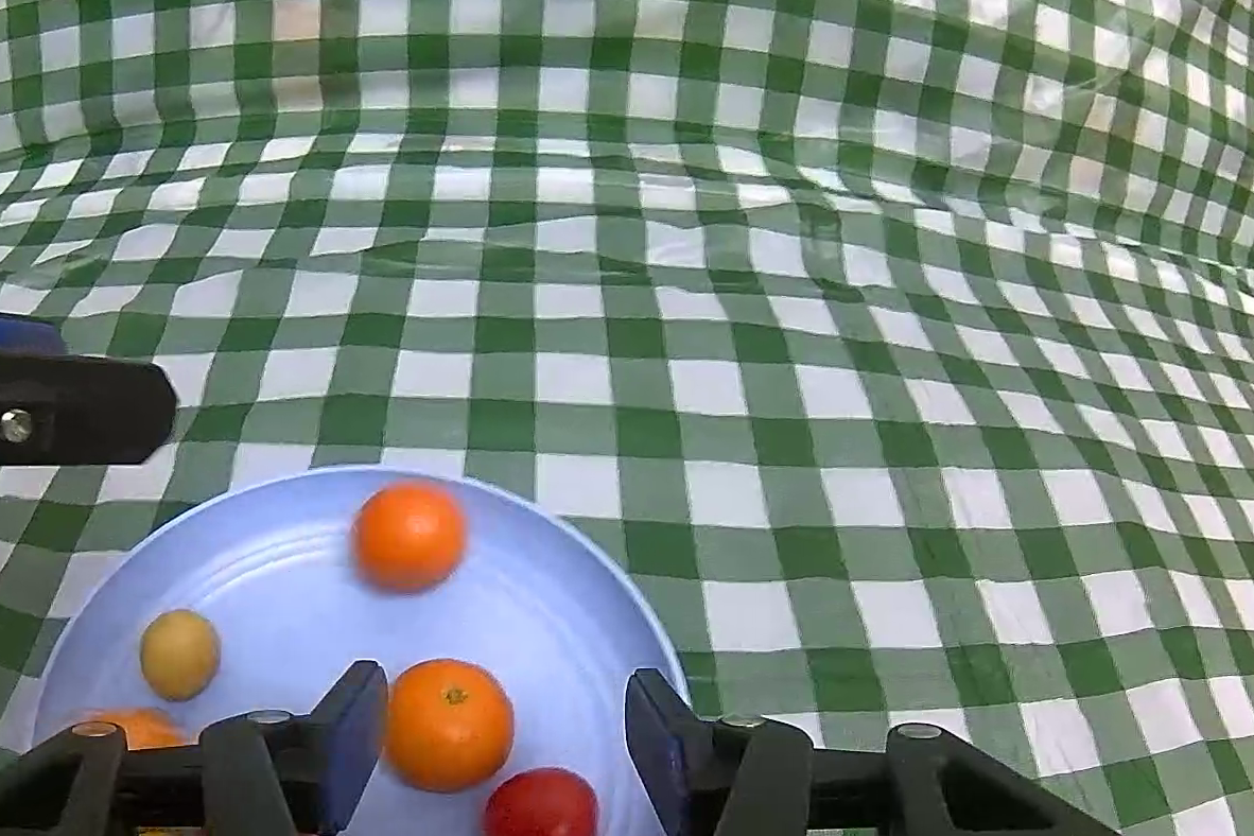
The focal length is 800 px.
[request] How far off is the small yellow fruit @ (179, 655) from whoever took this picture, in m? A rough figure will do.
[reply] 0.23 m
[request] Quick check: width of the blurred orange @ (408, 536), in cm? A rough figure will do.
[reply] 4 cm
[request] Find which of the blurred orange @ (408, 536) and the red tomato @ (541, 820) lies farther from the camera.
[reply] The blurred orange
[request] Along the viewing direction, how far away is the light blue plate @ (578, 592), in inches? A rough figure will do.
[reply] 10 in
